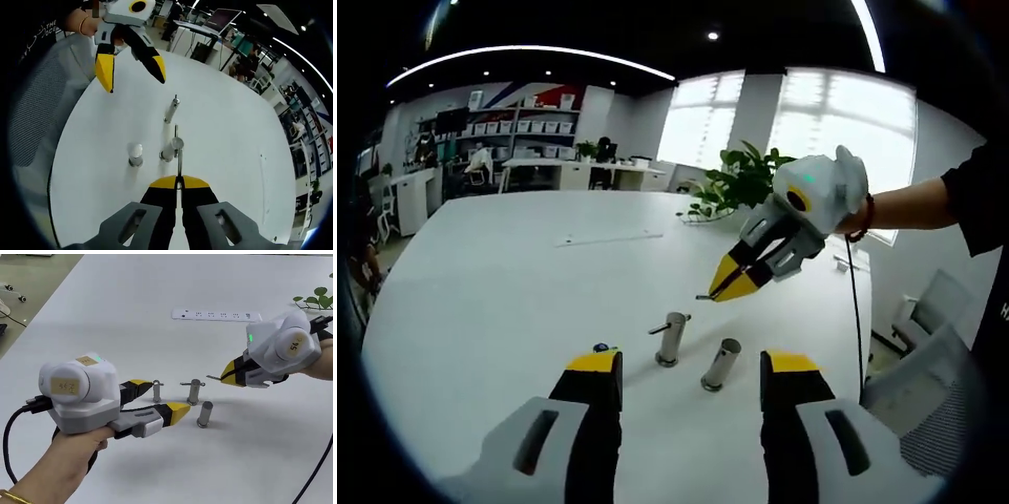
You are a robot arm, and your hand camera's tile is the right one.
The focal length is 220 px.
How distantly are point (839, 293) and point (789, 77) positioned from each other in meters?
2.973

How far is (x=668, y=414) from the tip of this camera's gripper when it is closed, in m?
0.107

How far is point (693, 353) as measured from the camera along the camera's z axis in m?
0.252

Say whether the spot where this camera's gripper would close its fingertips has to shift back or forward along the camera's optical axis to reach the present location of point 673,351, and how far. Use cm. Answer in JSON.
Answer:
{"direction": "forward", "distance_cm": 10.4}

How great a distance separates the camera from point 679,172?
2.132 m

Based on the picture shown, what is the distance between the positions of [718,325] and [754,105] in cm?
308.7

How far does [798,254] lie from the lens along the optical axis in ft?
0.660

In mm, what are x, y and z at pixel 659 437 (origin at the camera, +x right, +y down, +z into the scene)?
(-24, 159, 144)

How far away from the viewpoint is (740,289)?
21.9 centimetres

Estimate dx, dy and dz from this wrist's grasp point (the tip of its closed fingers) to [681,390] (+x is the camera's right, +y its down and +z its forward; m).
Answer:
(-0.009, 0.080, 0.083)

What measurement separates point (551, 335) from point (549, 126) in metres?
5.280

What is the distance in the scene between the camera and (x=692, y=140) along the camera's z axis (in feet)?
11.430

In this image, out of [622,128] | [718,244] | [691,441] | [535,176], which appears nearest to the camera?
[691,441]

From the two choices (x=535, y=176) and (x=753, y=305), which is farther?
(x=535, y=176)

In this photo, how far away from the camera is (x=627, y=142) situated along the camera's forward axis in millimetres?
5064

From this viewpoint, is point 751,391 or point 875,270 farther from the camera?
point 875,270

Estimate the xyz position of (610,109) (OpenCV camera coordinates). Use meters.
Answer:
(-1.921, -3.670, 4.479)

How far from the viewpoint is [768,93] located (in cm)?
221.2

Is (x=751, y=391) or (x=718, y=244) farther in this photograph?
(x=718, y=244)

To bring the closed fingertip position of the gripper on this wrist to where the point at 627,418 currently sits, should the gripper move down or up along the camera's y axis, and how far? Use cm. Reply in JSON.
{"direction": "down", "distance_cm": 8.8}

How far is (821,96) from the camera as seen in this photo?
1753 millimetres

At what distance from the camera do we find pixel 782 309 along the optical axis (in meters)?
0.386

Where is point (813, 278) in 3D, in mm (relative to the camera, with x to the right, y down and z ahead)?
(374, 68, 577)

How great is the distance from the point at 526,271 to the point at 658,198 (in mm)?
875

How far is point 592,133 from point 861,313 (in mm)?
5710

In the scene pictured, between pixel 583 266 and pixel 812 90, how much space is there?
118.76 inches

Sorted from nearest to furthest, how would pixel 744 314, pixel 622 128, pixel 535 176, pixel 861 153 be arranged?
pixel 744 314
pixel 861 153
pixel 535 176
pixel 622 128
